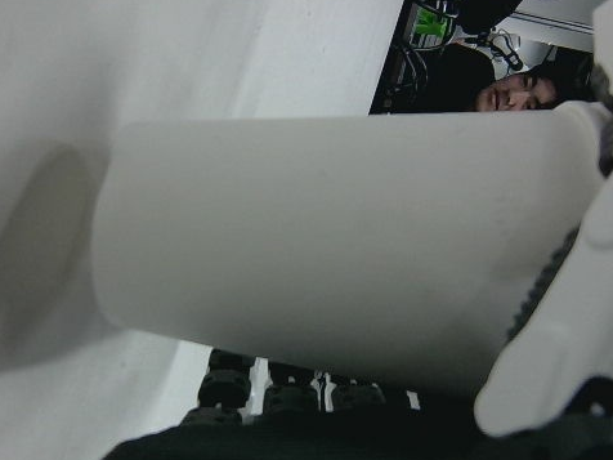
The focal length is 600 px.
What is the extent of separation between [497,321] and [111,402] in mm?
155

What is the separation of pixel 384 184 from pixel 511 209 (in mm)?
24

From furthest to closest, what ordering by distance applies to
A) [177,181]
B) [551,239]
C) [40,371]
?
[40,371]
[177,181]
[551,239]

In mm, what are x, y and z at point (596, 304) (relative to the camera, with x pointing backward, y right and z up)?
(-79, 38, -10)

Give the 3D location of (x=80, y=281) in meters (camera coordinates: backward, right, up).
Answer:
(-0.173, -0.066, -0.015)

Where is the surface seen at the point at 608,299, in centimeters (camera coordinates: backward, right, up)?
(-7.8, 4.0, -0.9)

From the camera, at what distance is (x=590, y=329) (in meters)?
0.078

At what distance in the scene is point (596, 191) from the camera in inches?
4.19

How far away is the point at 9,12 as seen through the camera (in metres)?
0.121

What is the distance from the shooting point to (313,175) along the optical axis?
123mm

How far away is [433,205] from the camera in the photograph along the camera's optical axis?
113 millimetres

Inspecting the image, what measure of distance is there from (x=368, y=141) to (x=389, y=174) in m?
0.011

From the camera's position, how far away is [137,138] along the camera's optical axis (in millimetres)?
143

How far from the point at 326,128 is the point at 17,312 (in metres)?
0.089

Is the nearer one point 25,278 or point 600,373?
point 600,373

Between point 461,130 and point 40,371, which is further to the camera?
point 40,371

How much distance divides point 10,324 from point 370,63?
1.502 feet

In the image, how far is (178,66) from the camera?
196 millimetres

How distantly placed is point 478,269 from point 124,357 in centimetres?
14.7

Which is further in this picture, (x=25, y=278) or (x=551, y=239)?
(x=25, y=278)

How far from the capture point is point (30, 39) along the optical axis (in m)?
0.128

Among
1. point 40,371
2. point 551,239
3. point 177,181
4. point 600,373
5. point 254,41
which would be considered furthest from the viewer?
point 254,41

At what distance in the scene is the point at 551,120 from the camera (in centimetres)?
11.8
